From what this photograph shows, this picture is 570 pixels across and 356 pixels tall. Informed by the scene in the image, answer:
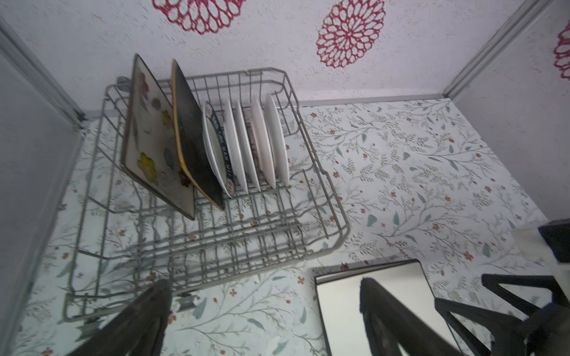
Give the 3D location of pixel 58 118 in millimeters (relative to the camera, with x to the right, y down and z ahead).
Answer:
(-545, -142, 518)

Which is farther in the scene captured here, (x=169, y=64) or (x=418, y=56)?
(x=418, y=56)

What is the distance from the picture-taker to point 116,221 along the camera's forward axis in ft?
1.339

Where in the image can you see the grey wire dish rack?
(321, 172)

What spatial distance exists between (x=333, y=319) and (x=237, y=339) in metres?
0.162

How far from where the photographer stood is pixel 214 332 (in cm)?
33.6

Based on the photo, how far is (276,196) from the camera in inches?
18.06

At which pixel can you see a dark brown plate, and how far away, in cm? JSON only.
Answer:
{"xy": [194, 148], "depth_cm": 31.9}

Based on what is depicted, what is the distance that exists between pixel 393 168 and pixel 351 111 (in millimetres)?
205

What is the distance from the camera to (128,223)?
40.7cm

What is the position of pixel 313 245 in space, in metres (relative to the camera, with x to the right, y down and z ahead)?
(0.093, 0.136, 0.415)

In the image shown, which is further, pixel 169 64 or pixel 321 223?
pixel 169 64

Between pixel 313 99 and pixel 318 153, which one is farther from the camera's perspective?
pixel 313 99

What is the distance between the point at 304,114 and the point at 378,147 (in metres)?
0.226

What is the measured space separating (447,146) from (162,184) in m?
0.737

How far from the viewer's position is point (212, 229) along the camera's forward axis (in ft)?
1.340

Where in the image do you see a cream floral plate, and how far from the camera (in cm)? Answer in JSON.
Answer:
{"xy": [151, 138], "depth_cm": 31.6}

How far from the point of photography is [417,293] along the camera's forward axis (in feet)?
1.207

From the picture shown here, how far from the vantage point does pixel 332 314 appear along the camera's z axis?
1.106 ft

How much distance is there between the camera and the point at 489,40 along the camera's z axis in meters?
0.584
